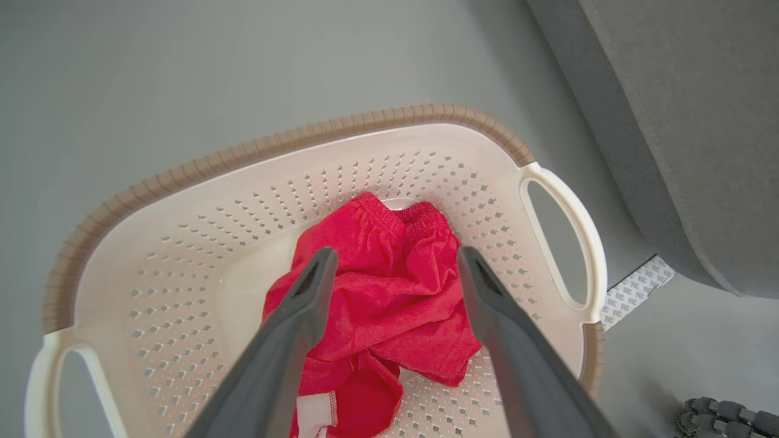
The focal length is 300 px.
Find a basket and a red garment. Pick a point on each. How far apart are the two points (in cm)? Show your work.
Basket: pixel (174, 257), depth ≈ 22.4 cm
Red garment: pixel (396, 320), depth ≈ 23.4 cm
Gap across the image ≈ 17.6 cm
Depth gap = 23.4 - 22.4 = 1.0 cm
Straight-line distance = √(gap across the image² + depth gap²) = √(17.6² + 1.0²) = 17.6 cm
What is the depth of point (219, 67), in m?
0.324
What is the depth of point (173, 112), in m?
0.309
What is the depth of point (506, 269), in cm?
24.7
